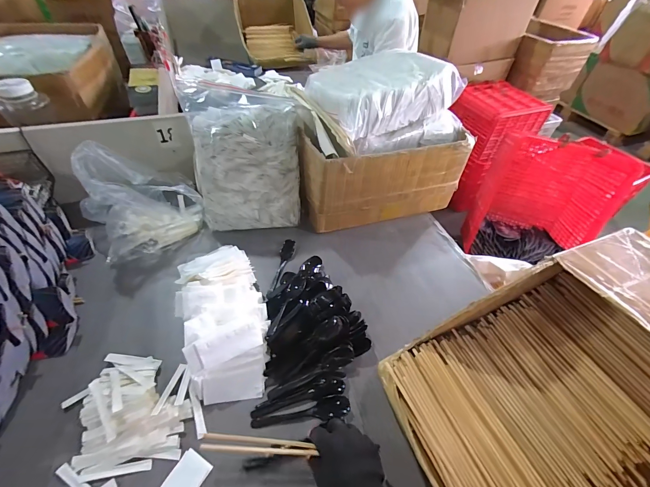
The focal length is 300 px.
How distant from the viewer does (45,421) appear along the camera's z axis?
0.466m

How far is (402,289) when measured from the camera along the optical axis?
2.236 ft

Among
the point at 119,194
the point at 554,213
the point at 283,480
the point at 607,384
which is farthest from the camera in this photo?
the point at 554,213

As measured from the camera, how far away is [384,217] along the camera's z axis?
80.2cm

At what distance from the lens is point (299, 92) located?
2.375 ft

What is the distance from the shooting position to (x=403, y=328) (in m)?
0.612

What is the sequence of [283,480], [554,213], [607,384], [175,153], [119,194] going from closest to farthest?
[283,480]
[607,384]
[119,194]
[175,153]
[554,213]

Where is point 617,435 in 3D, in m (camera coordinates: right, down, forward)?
(0.424, 0.278, 0.439)

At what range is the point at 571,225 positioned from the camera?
1.419m

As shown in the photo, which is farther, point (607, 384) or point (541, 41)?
point (541, 41)

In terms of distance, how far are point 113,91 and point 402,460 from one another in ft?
4.100

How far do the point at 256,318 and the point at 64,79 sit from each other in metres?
0.811

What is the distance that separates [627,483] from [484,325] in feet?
0.865

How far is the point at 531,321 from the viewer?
551 mm

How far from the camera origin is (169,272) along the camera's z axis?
2.199ft

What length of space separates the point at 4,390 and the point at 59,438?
0.116 m

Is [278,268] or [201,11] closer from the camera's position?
[278,268]

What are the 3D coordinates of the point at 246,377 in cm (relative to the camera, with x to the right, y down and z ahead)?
(-13.1, 22.2, 50.4)

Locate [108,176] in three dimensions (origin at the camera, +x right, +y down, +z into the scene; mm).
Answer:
(-458, -141, 644)

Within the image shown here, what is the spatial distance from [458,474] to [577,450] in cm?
18.3

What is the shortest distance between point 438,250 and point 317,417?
481 millimetres

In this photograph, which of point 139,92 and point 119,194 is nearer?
point 119,194

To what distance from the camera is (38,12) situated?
53.71 inches
